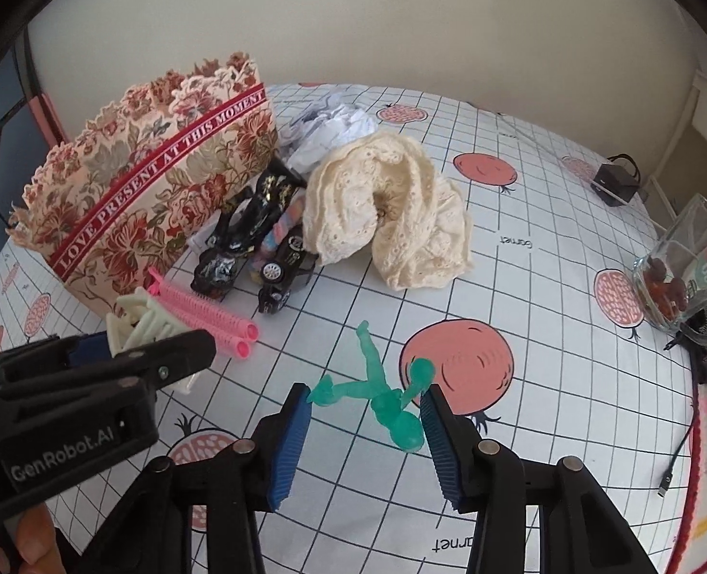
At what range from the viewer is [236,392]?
0.155m

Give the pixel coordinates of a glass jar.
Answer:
(683, 281)

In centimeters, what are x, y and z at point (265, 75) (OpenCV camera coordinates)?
(-18.8, -45.6, 49.2)

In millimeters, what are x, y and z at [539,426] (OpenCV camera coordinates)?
(110, 80, 134)

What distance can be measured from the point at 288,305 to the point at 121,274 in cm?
13.0

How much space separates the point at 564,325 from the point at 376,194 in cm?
15.6

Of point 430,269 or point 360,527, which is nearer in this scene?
point 360,527

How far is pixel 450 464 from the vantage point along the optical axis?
0.069 metres

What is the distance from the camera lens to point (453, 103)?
1.199 ft

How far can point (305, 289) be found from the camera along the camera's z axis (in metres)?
0.192

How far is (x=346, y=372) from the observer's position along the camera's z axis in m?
0.160

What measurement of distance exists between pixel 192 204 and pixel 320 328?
0.146 meters

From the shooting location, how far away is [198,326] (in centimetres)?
15.4

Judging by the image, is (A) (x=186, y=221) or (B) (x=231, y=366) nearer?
(B) (x=231, y=366)

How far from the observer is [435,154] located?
0.916 ft

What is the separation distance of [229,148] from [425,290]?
0.195 metres

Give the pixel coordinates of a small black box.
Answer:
(614,180)

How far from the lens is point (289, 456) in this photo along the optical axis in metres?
0.076

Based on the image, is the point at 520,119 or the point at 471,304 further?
the point at 520,119
